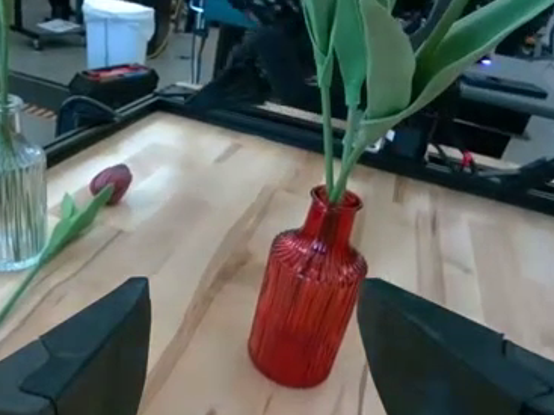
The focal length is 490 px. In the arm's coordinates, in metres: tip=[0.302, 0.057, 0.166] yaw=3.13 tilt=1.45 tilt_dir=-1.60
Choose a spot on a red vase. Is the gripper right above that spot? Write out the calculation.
Red vase: pixel (307, 307)
Spot straight below the gripper: below the picture
Error right in the picture ≈ 0.060 m
Error up in the picture ≈ 0.139 m
Picture right, in the arm's axes = (cos(yaw), sin(yaw)) = (cos(3.13), sin(3.13)) = (-1.000, 0.012)
Picture up, in the arm's axes = (-sin(yaw), cos(yaw)) = (-0.012, -1.000)
Move = error right × picture right + error up × picture up = 0.060 × (-1.000, 0.012) + 0.139 × (-0.012, -1.000) = (-0.062, -0.138) m
Target = tip + move = (0.302, 0.057) + (-0.062, -0.138) = (0.240, -0.081) m
Distance to move = √((-0.062)² + (-0.138)²) = 0.151 m
Lined up (within 0.02 m)? 0.151 ≥ 0.02, so no
